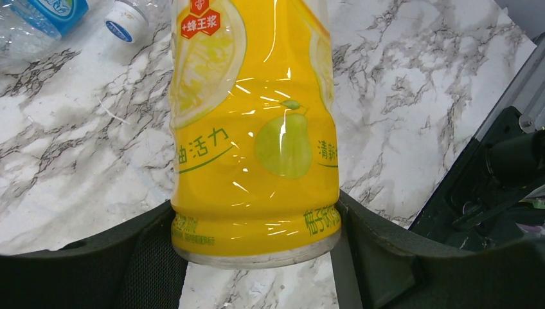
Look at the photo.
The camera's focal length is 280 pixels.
Tell me which of the spot at <438, 106> and the bottle at pixel <256, 129> sits nearer to the lens. -> The bottle at pixel <256, 129> is nearer.
Tell me which of the spot at <508, 80> and the spot at <33, 188> sits nearer to the lens. -> The spot at <33, 188> is nearer.
Tell me which of the spot at <92, 123> and the spot at <286, 202> sits nearer to the lens. -> The spot at <286, 202> is nearer.
How far from the camera would you say the spot at <112, 190> is? -> 10.0in, roughly.
I'd like to know the distance between the spot at <33, 188> and the bottle at pixel <256, 129>. -> Just about 10.1in.
For this image, determine the depth of the spot at <92, 116>. -> It's 10.4in away.
What's the distance between the spot at <112, 190> and the spot at <92, 116>? -> Best guess: 2.9in.
